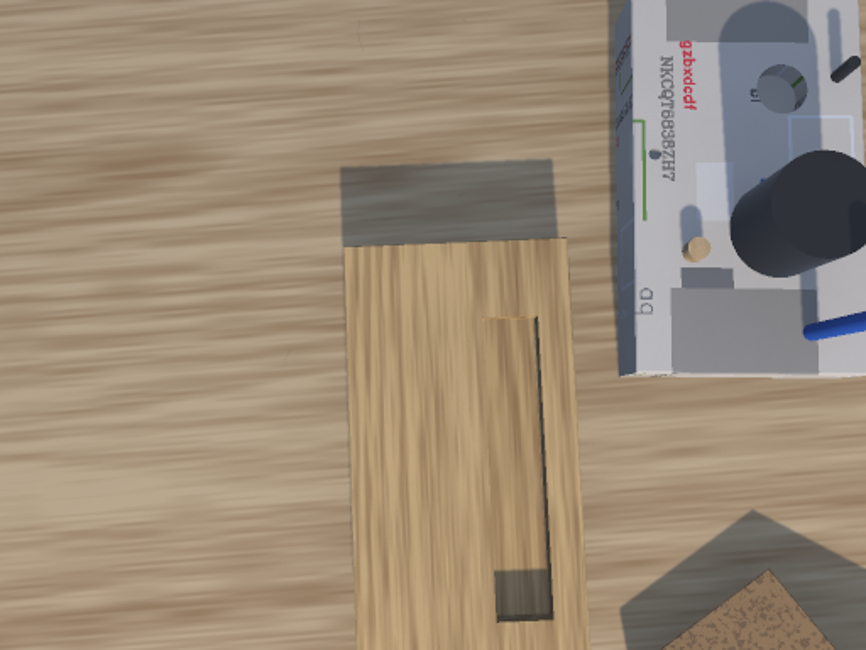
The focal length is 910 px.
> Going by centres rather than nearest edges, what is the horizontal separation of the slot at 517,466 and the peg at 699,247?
Approximately 90 millimetres.
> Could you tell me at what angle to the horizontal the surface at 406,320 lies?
Approximately 0°.
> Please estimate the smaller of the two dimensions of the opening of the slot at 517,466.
Approximately 19 millimetres.
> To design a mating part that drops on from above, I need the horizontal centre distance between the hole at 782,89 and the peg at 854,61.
Approximately 19 millimetres.
